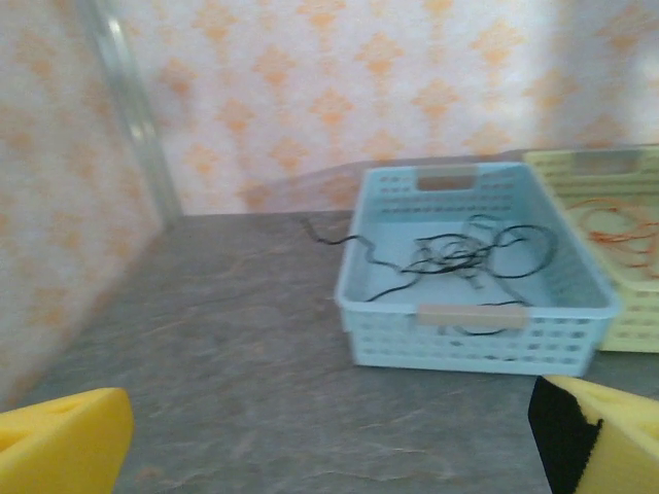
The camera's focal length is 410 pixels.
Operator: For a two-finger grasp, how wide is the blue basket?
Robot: 214 millimetres
